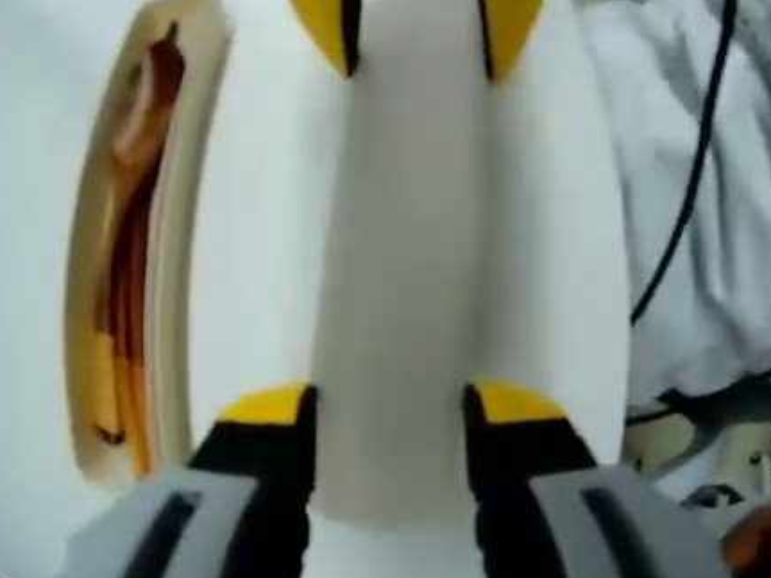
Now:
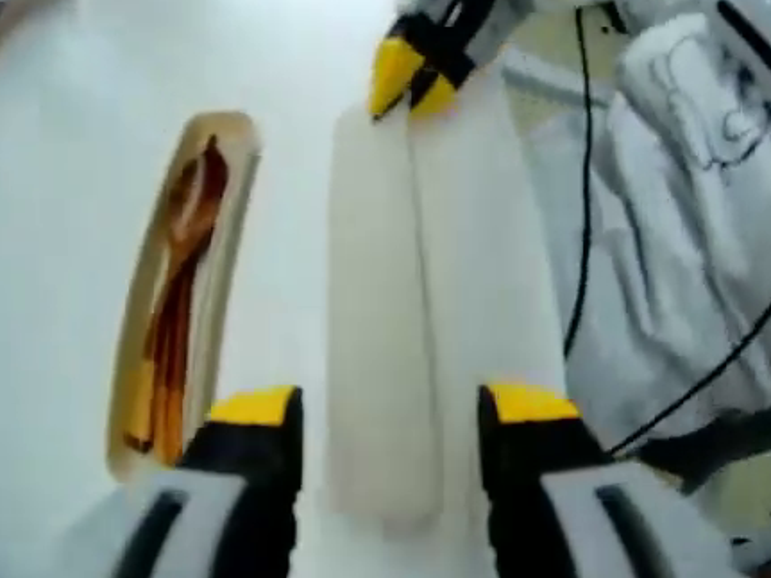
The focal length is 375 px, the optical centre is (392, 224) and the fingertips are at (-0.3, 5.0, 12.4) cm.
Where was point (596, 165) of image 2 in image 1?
[666, 74]
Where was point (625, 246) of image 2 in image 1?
[702, 184]
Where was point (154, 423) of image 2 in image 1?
[121, 409]
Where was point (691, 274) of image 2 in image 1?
out of view
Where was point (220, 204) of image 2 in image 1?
[175, 107]
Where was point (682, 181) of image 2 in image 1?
out of view
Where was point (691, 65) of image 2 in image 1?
out of view
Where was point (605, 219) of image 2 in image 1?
[677, 144]
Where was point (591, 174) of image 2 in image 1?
[660, 84]
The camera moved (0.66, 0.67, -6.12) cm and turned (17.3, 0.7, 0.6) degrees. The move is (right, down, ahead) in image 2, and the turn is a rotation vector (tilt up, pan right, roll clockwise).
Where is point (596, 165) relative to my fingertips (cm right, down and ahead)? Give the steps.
In image 1: (666, 74)
Lens distortion: too large to triangulate
Depth ~ 23.8 cm
Right of the camera ~ 14.6 cm
Down from the camera ~ -4.2 cm
From the fingertips = (right, down, depth) - fingertips = (14.6, -4.2, 23.8) - (-0.3, 5.0, 12.4) = (14.9, -9.2, 11.4) cm
Would closing now pinch that exact spot? no
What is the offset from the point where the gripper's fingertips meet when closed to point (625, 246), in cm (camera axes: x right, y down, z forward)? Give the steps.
In image 1: (702, 184)
Lens distortion: too large to triangulate
Depth ~ 20.2 cm
Right of the camera ~ 14.6 cm
Down from the camera ~ 1.3 cm
From the fingertips = (right, down, depth) - fingertips = (14.6, 1.3, 20.2) - (-0.3, 5.0, 12.4) = (14.9, -3.7, 7.8) cm
Would closing now pinch that exact spot? no
